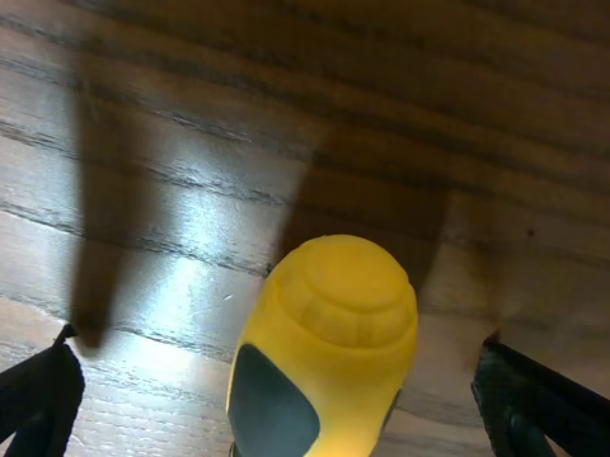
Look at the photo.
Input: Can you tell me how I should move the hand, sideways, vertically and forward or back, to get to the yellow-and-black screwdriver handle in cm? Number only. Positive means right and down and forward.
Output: (+0.8, -2.9, -2.2)
